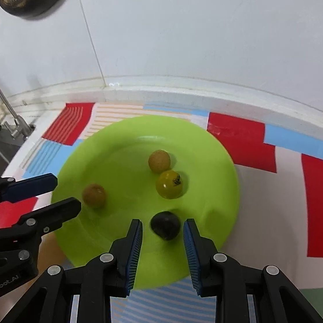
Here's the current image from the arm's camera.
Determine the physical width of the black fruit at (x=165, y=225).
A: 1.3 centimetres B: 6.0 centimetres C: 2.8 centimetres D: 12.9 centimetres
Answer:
C: 2.8 centimetres
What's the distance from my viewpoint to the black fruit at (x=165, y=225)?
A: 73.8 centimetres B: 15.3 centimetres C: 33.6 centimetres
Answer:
B: 15.3 centimetres
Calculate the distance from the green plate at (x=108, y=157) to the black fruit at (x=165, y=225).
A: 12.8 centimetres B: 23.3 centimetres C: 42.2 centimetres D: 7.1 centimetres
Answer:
A: 12.8 centimetres
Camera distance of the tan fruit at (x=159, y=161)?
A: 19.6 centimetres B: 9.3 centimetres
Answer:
A: 19.6 centimetres
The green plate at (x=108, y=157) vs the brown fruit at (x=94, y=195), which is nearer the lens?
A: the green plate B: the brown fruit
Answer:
B: the brown fruit
